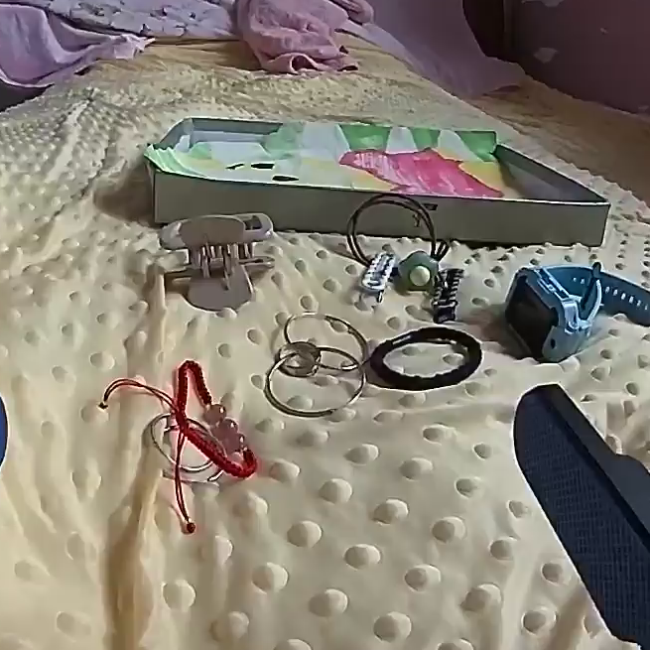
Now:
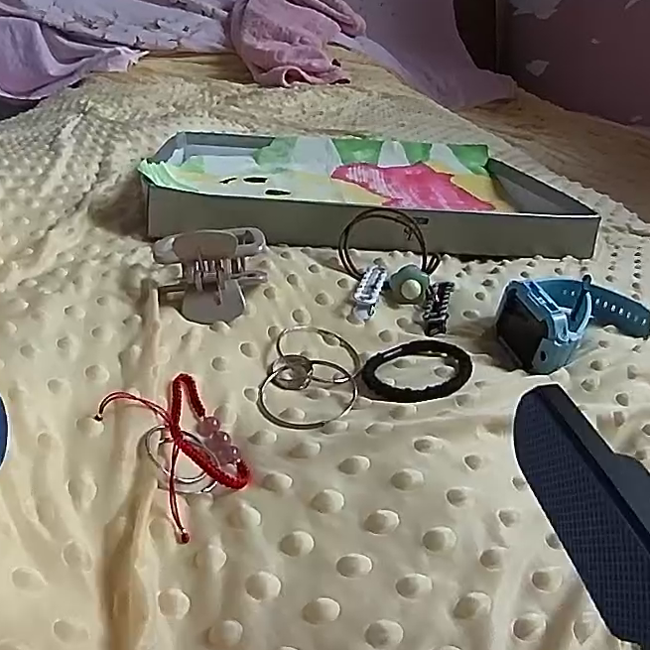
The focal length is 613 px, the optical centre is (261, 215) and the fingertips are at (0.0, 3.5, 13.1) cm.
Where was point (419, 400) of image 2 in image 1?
[428, 388]
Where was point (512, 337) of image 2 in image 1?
[521, 325]
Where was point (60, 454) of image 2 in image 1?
[63, 443]
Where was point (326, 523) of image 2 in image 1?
[335, 513]
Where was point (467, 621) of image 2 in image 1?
[477, 614]
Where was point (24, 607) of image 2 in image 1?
[26, 600]
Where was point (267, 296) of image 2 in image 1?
[274, 282]
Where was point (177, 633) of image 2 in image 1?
[182, 626]
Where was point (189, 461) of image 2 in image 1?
[195, 450]
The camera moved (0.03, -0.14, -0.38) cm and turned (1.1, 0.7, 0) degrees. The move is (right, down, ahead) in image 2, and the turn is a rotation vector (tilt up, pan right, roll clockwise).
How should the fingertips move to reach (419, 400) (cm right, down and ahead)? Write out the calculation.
Match in image 1: (428, 388)
Lens distortion: too large to triangulate
Estimated depth ≈ 26.4 cm
Right of the camera ≈ 7.2 cm
Down from the camera ≈ 8.4 cm
Offset = (right, down, depth) - fingertips = (7.2, 8.4, 26.4) - (0.0, 3.5, 13.1) = (7.2, 4.9, 13.3) cm
Between the fingers? no
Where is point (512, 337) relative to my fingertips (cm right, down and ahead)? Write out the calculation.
Match in image 1: (521, 325)
Lens distortion: too large to triangulate
Estimated depth ≈ 31.8 cm
Right of the camera ≈ 14.1 cm
Down from the camera ≈ 6.8 cm
Offset = (right, down, depth) - fingertips = (14.1, 6.8, 31.8) - (0.0, 3.5, 13.1) = (14.1, 3.3, 18.7) cm
Between the fingers? no
